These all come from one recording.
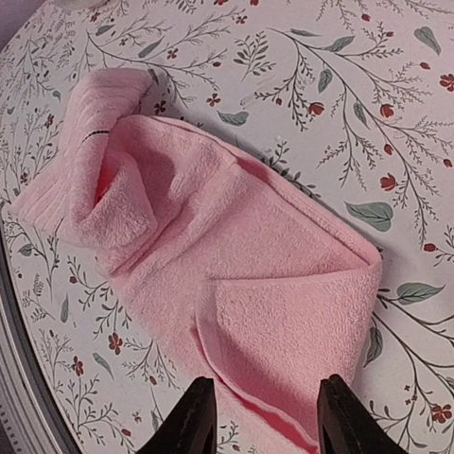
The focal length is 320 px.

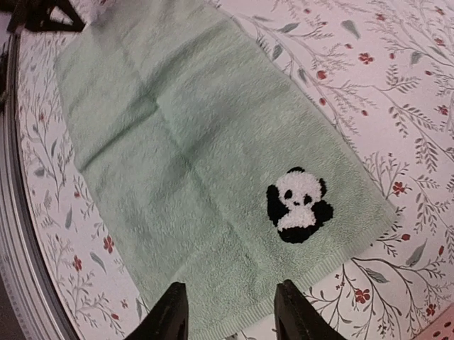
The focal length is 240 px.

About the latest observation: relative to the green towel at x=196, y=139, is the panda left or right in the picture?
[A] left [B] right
B
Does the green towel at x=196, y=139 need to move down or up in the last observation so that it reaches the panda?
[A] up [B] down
B
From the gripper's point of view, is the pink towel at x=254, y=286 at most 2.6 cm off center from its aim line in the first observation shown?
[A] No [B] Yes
A
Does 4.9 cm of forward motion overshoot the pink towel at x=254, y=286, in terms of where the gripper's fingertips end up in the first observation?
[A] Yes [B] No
B
